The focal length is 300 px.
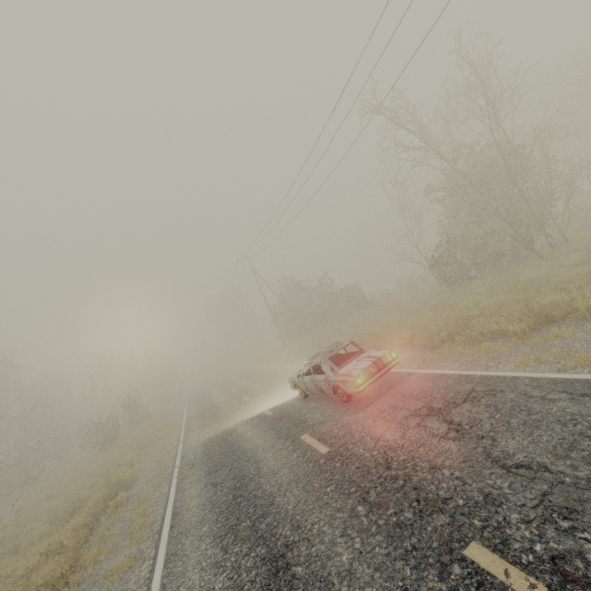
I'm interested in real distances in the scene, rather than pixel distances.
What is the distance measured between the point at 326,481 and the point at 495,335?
6499 mm

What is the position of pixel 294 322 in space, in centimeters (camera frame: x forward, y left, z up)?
(3300, 15, -304)

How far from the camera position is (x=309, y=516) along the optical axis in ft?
15.0

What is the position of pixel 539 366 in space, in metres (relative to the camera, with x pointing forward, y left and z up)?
(5.95, -4.91, -1.42)

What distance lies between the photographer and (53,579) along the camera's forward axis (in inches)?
262

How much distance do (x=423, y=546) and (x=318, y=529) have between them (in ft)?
5.23

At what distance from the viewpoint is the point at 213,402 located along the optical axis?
803 inches

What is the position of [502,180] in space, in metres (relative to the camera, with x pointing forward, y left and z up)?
(14.56, -10.22, 5.67)

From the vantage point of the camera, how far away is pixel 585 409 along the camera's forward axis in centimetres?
405

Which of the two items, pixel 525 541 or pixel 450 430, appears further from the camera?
pixel 450 430

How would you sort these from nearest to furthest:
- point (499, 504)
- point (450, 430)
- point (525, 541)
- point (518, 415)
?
point (525, 541) < point (499, 504) < point (518, 415) < point (450, 430)

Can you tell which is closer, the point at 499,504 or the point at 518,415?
the point at 499,504

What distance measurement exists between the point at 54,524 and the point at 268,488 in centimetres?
1089

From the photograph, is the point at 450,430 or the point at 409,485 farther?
the point at 450,430

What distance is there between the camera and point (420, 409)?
611cm

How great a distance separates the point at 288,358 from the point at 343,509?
20429 mm

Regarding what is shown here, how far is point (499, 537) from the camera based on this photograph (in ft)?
9.62

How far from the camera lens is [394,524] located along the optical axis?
12.0 feet

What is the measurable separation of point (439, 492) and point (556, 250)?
1399 cm

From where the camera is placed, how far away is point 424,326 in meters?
12.5

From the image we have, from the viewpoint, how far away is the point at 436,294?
19266 millimetres

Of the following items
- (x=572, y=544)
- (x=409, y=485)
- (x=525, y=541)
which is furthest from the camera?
(x=409, y=485)
